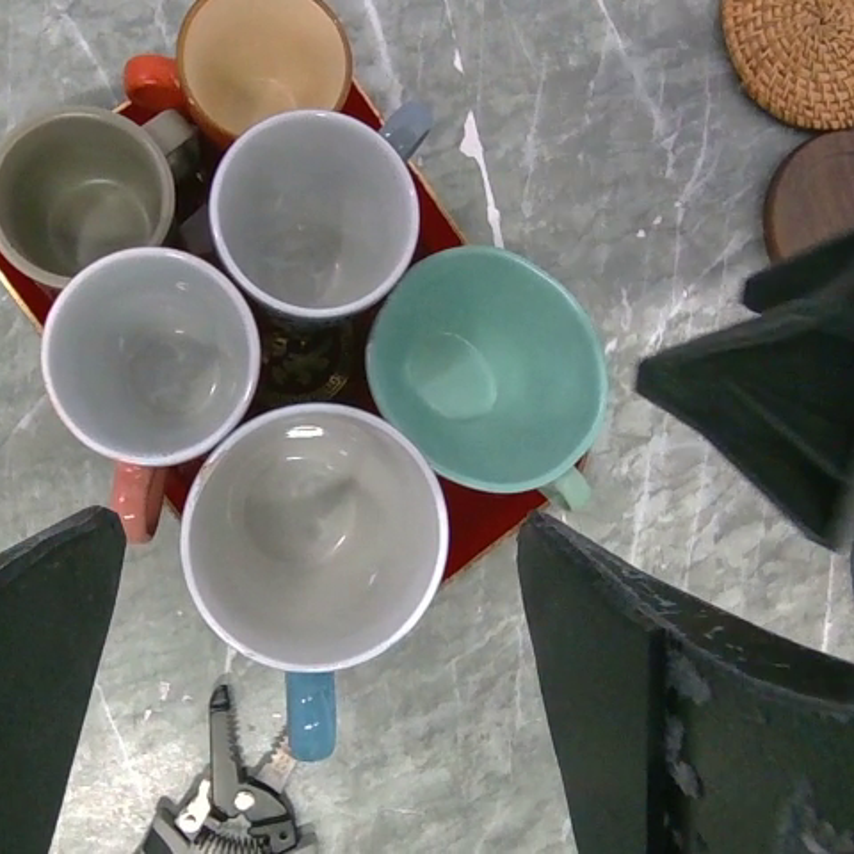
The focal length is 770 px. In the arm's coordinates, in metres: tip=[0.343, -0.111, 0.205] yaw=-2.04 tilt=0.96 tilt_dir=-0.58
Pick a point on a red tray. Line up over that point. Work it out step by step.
Red tray: at (488, 515)
Spot straight below the gripper: (270, 499)
Offset right in the picture ≈ 0.098 m
Offset up in the picture ≈ -0.007 m
Picture right, in the arm's axes = (cos(yaw), sin(yaw)) = (cos(-2.04), sin(-2.04)) = (-0.452, -0.892)
Picture up, in the arm's axes = (-sin(yaw), cos(yaw)) = (0.892, -0.452)
Move = offset right × picture right + offset up × picture up = 0.098 × (-0.452, -0.892) + (-0.007) × (0.892, -0.452) = (-0.051, -0.084) m
New position = tip + move = (0.343, -0.111) + (-0.051, -0.084) = (0.292, -0.195) m
Length of the move = √((-0.051)² + (-0.084)²) = 0.098 m
Already lined up (within 0.02 m)? 0.098 ≥ 0.02, so no
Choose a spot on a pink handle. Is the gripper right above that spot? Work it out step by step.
Pink handle: at (136, 493)
Spot straight below the gripper: (270, 499)
Offset right in the picture ≈ -0.047 m
Offset up in the picture ≈ 0.003 m
Picture right, in the arm's axes = (cos(yaw), sin(yaw)) = (cos(-2.04), sin(-2.04)) = (-0.452, -0.892)
Picture up, in the arm's axes = (-sin(yaw), cos(yaw)) = (0.892, -0.452)
Move = offset right × picture right + offset up × picture up = -0.047 × (-0.452, -0.892) + 0.003 × (0.892, -0.452) = (0.024, 0.041) m
New position = tip + move = (0.343, -0.111) + (0.024, 0.041) = (0.367, -0.070) m
Length of the move = √(0.024² + 0.041²) = 0.048 m
Lined up (within 0.02 m)? 0.048 ≥ 0.02, so no
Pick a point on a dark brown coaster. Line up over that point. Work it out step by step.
Dark brown coaster: at (844, 178)
Spot straight below the gripper: (270, 499)
Offset right in the picture ≈ 0.277 m
Offset up in the picture ≈ 0.157 m
Picture right, in the arm's axes = (cos(yaw), sin(yaw)) = (cos(-2.04), sin(-2.04)) = (-0.452, -0.892)
Picture up, in the arm's axes = (-sin(yaw), cos(yaw)) = (0.892, -0.452)
Move = offset right × picture right + offset up × picture up = 0.277 × (-0.452, -0.892) + 0.157 × (0.892, -0.452) = (0.015, -0.318) m
New position = tip + move = (0.343, -0.111) + (0.015, -0.318) = (0.358, -0.429) m
Length of the move = √(0.015² + (-0.318)²) = 0.318 m
Already lined up (within 0.02 m)? 0.318 ≥ 0.02, so no
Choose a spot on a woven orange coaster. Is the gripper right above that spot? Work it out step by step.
Woven orange coaster: at (828, 54)
Spot straight below the gripper: (270, 499)
Offset right in the picture ≈ 0.269 m
Offset up in the picture ≈ 0.219 m
Picture right, in the arm's axes = (cos(yaw), sin(yaw)) = (cos(-2.04), sin(-2.04)) = (-0.452, -0.892)
Picture up, in the arm's axes = (-sin(yaw), cos(yaw)) = (0.892, -0.452)
Move = offset right × picture right + offset up × picture up = 0.269 × (-0.452, -0.892) + 0.219 × (0.892, -0.452) = (0.074, -0.339) m
New position = tip + move = (0.343, -0.111) + (0.074, -0.339) = (0.417, -0.450) m
Length of the move = √(0.074² + (-0.339)²) = 0.347 m
Lined up (within 0.02 m)? 0.347 ≥ 0.02, so no
